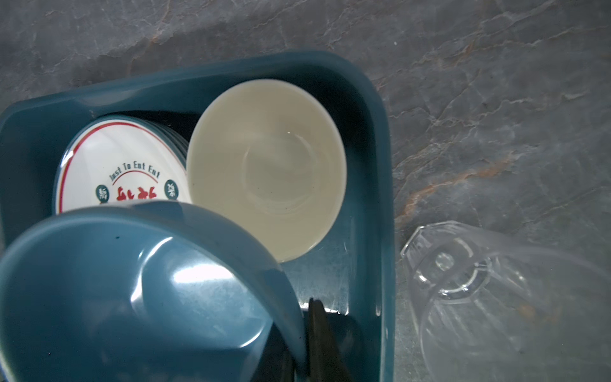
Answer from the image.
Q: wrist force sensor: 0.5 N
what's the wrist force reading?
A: The wrist force sensor reads 0.5 N.
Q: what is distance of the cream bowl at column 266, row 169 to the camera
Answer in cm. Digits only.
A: 18.5
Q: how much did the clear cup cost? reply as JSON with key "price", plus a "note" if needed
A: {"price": null, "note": "can't tell the price from a photo"}
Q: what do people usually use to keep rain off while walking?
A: An umbrella
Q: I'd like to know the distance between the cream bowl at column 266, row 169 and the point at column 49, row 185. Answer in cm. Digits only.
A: 24.8
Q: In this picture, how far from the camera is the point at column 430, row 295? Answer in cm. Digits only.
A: 18.3
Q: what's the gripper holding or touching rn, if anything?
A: It looks to be gripping the rim of a blue bowl-like vessel.
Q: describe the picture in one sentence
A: A wrist-camera view of a blue tray on a grey marbled surface, with a cream bowl and a white printed dish in it, a blue bowl-like vessel close to the camera at the gripper, and a clear cup to the right of the tray.
